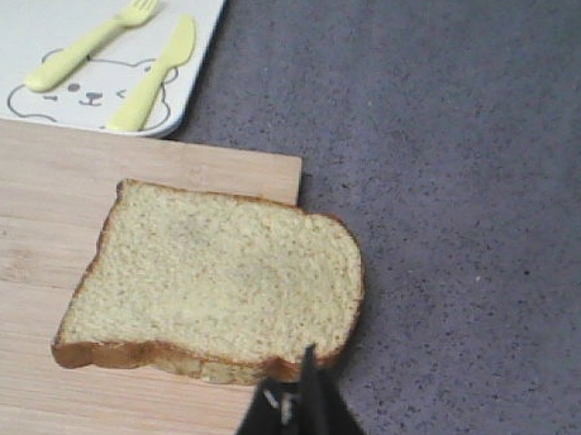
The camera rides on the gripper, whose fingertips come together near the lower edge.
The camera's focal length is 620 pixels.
Question: How far are the pincers' tips from the bread? [cm] A rough figure will do. Tell me briefly.
Answer: Around 20 cm to the bread.

